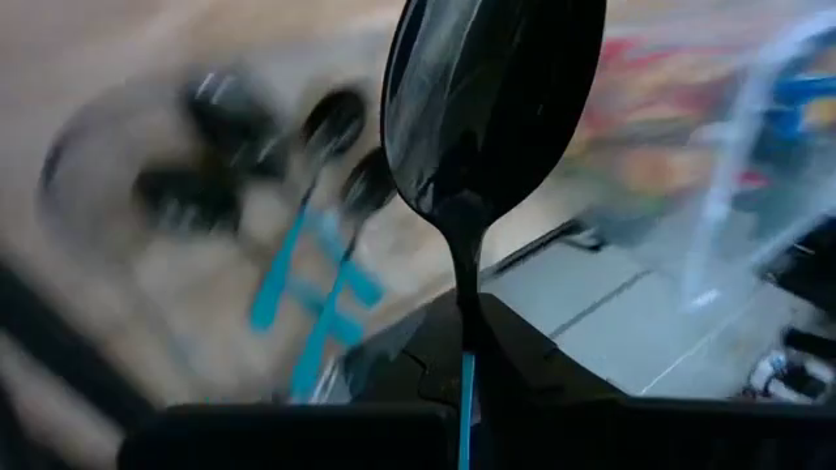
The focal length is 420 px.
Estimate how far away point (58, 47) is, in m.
0.18
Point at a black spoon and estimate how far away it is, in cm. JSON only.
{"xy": [490, 106], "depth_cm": 10.2}
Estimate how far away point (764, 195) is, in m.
0.35
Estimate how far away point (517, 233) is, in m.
0.39
